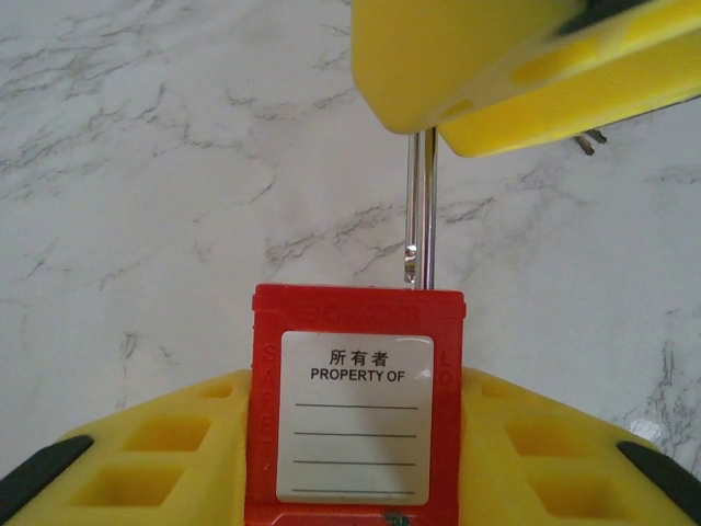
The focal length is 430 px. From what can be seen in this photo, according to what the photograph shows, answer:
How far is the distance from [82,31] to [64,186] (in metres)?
0.11

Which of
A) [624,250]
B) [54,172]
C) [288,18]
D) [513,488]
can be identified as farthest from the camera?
[288,18]

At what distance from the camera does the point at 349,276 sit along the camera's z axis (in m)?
0.22

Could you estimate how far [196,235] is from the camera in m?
0.23

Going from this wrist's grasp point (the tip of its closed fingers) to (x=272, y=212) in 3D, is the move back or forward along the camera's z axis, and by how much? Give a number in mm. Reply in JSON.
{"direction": "forward", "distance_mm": 139}

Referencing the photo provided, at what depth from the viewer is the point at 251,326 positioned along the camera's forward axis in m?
0.22

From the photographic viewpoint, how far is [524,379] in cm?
20.3

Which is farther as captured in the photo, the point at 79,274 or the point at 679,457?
the point at 79,274

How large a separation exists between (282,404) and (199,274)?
0.17m

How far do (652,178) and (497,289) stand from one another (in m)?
0.11

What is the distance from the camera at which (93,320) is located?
0.22 meters

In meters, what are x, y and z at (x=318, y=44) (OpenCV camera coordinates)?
(-0.019, -0.136, 0.268)

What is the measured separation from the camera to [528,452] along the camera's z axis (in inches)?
2.56

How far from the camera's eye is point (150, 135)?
25.2 cm

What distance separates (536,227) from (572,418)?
0.18 metres

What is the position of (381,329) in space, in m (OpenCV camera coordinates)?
(0.006, 0.012, 0.076)

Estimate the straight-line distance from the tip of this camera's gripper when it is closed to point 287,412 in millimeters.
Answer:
24

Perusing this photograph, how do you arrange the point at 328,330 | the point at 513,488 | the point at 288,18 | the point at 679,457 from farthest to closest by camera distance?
the point at 288,18 → the point at 679,457 → the point at 328,330 → the point at 513,488

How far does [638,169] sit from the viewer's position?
0.23m

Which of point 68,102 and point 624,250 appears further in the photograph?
point 68,102

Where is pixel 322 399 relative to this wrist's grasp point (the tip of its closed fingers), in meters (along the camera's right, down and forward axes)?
(-0.006, -0.005, -0.018)

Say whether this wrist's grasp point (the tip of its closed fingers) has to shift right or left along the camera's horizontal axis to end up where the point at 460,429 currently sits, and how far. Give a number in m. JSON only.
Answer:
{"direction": "right", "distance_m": 0.017}

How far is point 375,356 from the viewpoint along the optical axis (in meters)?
0.07

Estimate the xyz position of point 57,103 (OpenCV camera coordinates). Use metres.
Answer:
(-0.180, -0.097, 0.262)

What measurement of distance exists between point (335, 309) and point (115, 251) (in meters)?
0.20

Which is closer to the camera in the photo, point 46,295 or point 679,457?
point 679,457

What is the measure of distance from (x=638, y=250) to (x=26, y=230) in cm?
33.0
